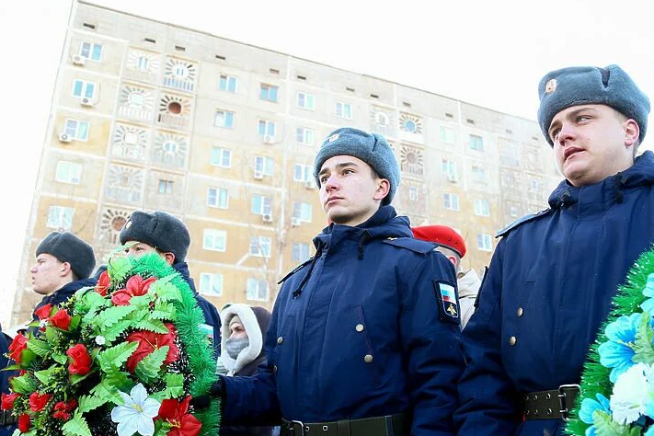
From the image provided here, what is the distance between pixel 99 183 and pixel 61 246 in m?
18.5

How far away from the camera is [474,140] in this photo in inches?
1149

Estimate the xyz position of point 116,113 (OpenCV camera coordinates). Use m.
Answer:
(-7.86, -3.89, 23.96)

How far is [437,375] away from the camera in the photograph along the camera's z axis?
245 centimetres

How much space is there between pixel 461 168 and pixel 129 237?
24.9 meters

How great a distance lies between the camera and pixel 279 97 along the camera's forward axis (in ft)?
88.1

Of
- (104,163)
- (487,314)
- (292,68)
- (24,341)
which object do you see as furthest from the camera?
(292,68)

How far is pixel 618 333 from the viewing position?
1439mm

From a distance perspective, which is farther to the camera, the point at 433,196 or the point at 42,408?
the point at 433,196

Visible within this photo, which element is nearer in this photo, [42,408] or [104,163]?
[42,408]

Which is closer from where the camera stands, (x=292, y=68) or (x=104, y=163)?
(x=104, y=163)

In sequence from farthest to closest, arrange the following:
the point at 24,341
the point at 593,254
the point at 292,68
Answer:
the point at 292,68, the point at 24,341, the point at 593,254

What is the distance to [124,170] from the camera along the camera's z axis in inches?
920

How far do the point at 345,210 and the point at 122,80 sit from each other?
23.3 meters

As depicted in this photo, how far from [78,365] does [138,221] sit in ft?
6.47

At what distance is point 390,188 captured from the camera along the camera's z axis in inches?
132

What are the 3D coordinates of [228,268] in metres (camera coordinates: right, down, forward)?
(-3.63, 1.86, 23.27)

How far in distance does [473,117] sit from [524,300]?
28.7 meters

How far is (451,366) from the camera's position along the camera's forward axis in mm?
2495

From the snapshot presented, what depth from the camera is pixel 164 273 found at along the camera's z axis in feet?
10.3

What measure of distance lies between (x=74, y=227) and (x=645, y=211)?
22148 mm

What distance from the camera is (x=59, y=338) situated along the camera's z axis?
2.86 metres

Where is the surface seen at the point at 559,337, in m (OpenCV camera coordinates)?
(0.76, 0.39, 2.01)
